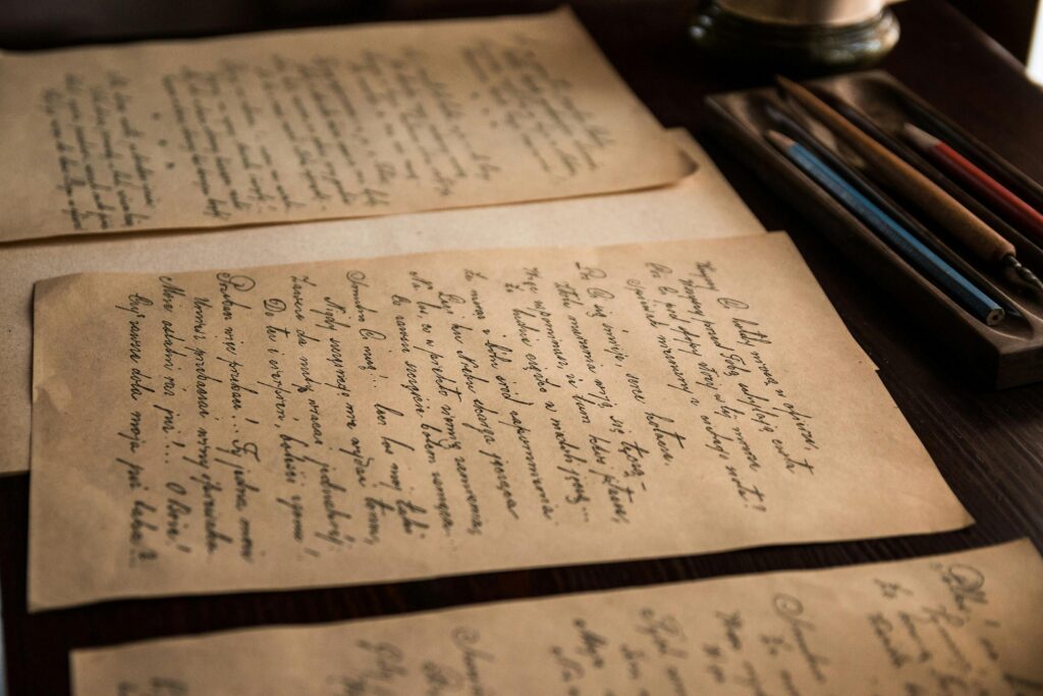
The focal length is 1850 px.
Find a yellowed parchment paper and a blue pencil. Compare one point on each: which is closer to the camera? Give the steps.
Yellowed parchment paper: pixel (452, 416), depth ≈ 59.7 cm
Blue pencil: pixel (892, 232), depth ≈ 66.4 cm
Comparison: 59.7 < 66.4
Closer to the camera: yellowed parchment paper
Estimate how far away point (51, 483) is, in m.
0.566
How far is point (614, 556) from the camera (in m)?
0.547
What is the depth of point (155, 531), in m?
0.550
